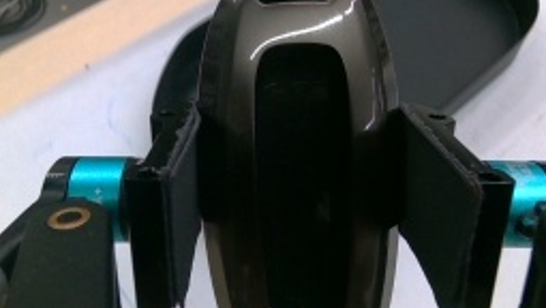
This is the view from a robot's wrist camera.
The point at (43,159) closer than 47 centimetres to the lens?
yes
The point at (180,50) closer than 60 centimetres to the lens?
yes
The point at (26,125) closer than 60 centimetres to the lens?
yes
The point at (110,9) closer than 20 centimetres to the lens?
no
